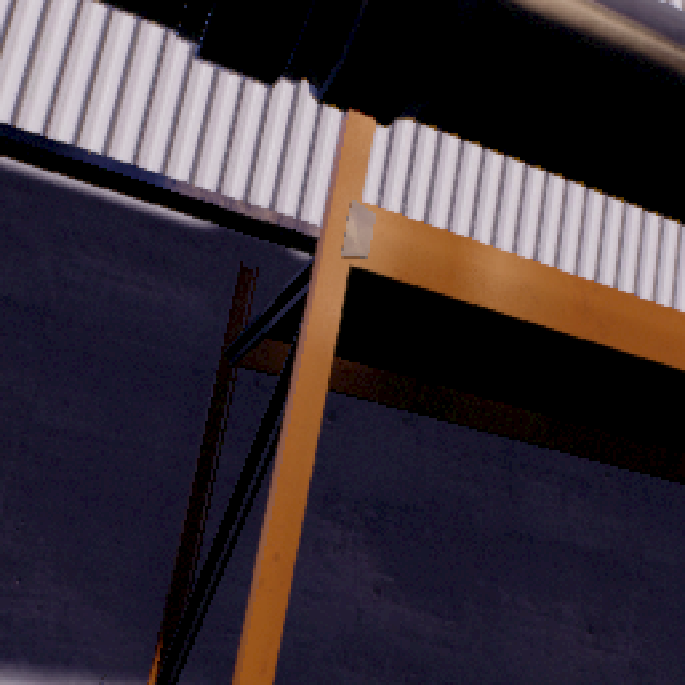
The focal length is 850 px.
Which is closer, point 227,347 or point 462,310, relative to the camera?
point 462,310

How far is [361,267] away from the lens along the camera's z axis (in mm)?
3234

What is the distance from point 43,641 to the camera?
14.0 feet

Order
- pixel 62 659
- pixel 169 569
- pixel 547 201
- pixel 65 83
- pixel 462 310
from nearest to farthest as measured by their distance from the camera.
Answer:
pixel 462 310 → pixel 62 659 → pixel 169 569 → pixel 65 83 → pixel 547 201

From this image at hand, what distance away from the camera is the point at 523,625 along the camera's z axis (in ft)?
17.1

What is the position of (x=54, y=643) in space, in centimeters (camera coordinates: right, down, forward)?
(-149, 157, 430)

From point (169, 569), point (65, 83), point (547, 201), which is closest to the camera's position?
point (169, 569)

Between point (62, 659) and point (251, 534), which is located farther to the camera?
point (251, 534)

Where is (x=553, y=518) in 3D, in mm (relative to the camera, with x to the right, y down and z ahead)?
(1380, 1165, 5469)

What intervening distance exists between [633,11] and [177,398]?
3.13 meters

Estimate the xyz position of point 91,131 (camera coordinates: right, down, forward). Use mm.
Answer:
(-1420, -1170, 5024)

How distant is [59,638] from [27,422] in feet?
3.75

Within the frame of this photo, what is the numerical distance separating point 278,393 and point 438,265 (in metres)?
0.81

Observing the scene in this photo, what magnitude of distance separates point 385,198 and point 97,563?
285cm

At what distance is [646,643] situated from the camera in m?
5.50

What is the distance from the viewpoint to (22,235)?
4.75 meters

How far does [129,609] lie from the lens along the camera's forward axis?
4.46 meters

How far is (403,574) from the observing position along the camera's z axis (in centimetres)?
503

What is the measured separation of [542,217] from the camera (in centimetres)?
598

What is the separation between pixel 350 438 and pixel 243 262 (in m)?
1.23

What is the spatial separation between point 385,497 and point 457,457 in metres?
0.56

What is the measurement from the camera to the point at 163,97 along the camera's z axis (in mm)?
5227

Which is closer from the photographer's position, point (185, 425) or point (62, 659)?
point (62, 659)
